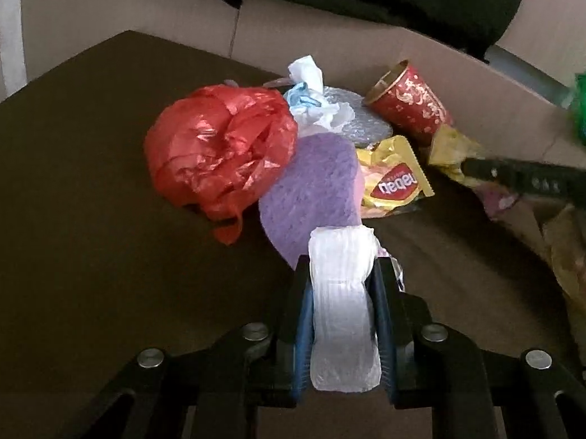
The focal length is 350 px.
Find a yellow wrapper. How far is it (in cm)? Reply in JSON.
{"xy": [392, 181], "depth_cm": 28.7}
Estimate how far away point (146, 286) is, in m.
0.165
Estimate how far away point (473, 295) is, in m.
0.245
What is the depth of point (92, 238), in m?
0.170
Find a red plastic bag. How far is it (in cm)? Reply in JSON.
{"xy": [221, 150], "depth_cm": 19.0}
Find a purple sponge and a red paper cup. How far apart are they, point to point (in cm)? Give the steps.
Purple sponge: at (311, 195), depth ≈ 20.7 cm
Red paper cup: at (412, 102), depth ≈ 34.2 cm
Offset in the image plane ≈ 12.4 cm
Depth offset = 34.2 − 20.7 = 13.5 cm
Straight-line distance = √(offset in the image plane² + depth offset²) = √(12.4² + 13.5²) = 18.3 cm
